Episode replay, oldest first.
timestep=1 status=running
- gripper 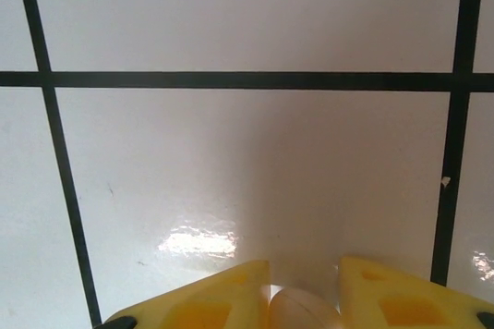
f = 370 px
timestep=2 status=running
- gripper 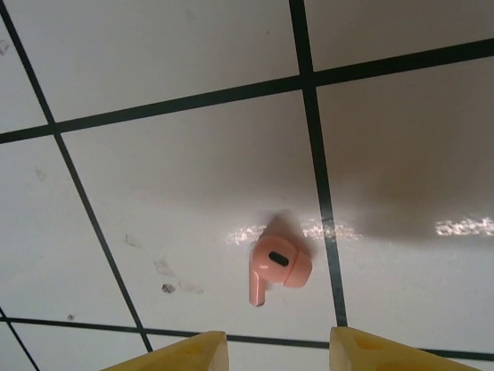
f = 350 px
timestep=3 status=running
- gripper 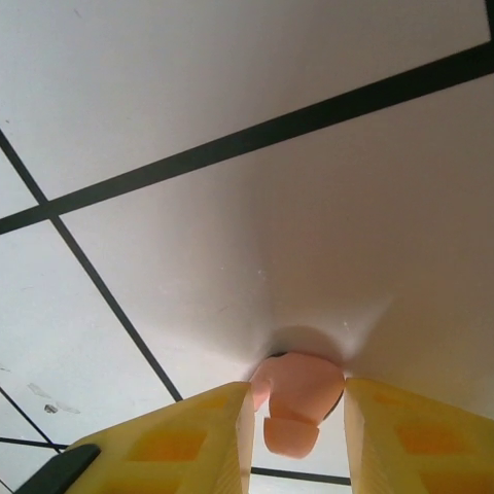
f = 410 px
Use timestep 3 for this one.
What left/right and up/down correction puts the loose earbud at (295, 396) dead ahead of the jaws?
Left 1 mm / up 3 mm.
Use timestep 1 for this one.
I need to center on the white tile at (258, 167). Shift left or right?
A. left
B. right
A
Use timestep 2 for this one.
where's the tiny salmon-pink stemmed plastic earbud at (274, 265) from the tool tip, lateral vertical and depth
Left 0 mm / up 5 mm / forward 31 mm.
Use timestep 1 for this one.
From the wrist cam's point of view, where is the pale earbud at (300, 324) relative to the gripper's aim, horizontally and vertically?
Left 1 mm / down 9 mm.
